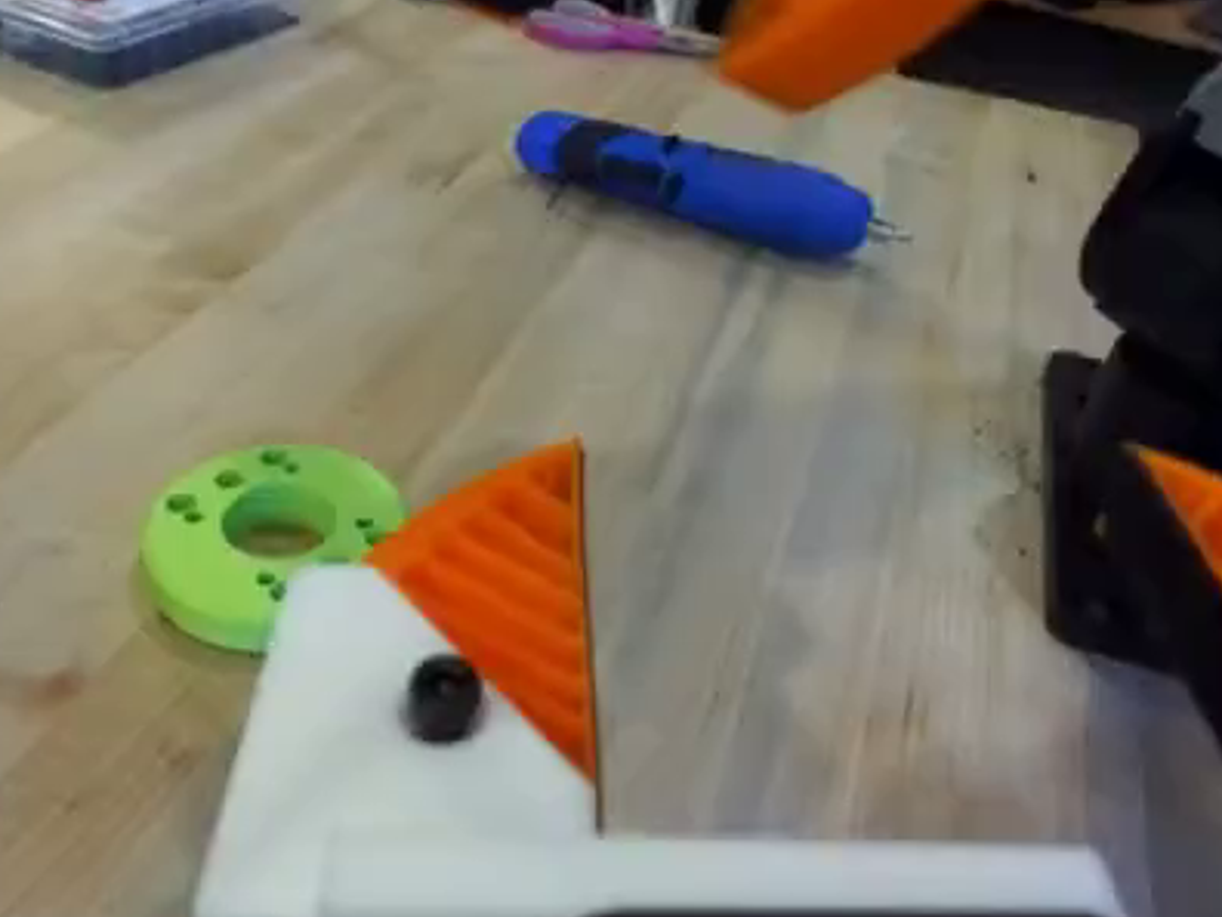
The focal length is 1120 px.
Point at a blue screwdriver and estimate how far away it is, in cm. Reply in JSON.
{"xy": [689, 180], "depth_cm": 61.1}
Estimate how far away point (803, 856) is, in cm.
10.4
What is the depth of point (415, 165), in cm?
66.1
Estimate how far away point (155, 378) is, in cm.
47.0
